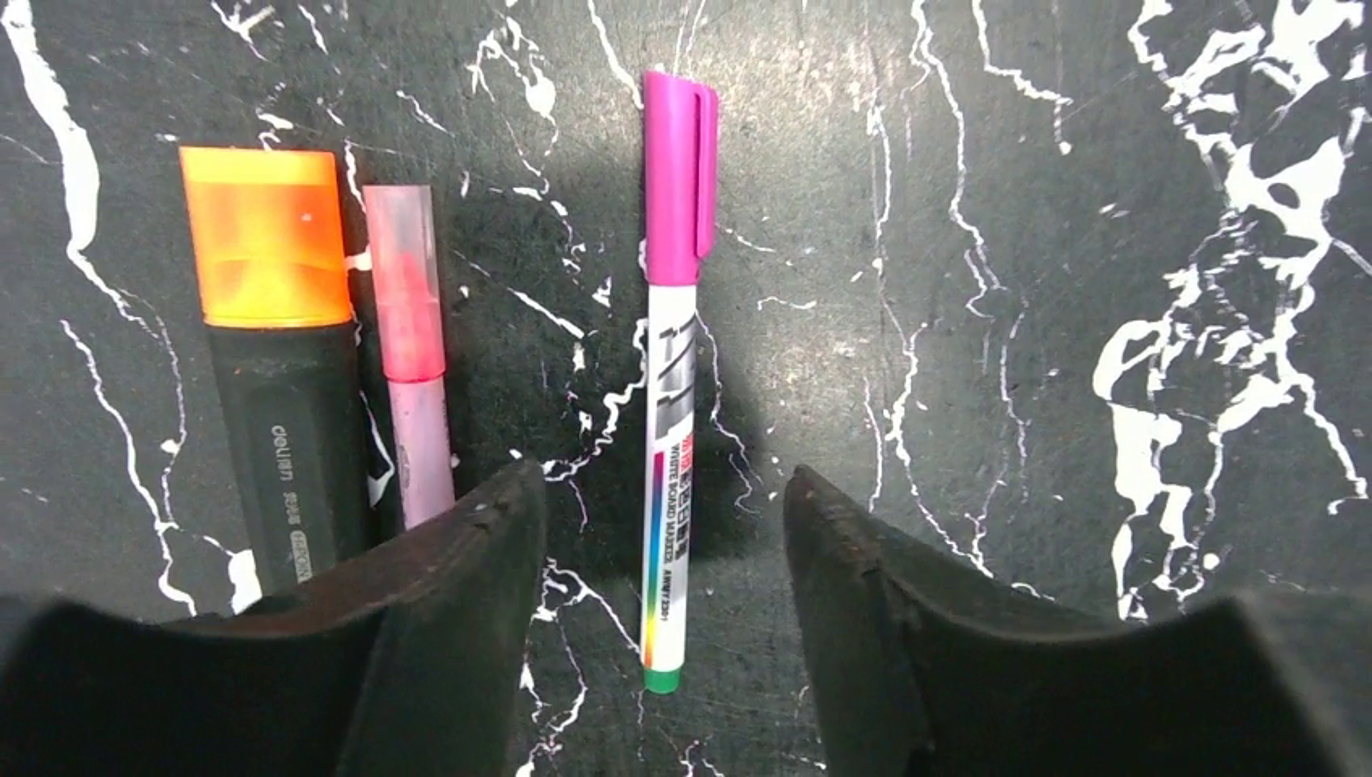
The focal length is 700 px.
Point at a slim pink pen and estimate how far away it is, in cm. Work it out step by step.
Pixel: (397, 203)
Edge pixels: (383, 358), (444, 352)
Size in pixels = √((444 − 383)² + (358 − 352)²) = 61 px
True size ≈ 1.2 cm
Depth = focal length × true size / size in pixels = 700 × 1.2 / 61 = 13.8 cm
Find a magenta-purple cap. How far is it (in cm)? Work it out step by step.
Pixel: (678, 101)
Edge pixels: (681, 78), (681, 284)
Size in pixels = 284 − 78 = 206 px
True size ≈ 3.9 cm
Depth = focal length × true size / size in pixels = 700 × 3.9 / 206 = 13.3 cm
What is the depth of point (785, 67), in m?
0.143
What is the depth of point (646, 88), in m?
0.136
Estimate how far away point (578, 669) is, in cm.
17.8
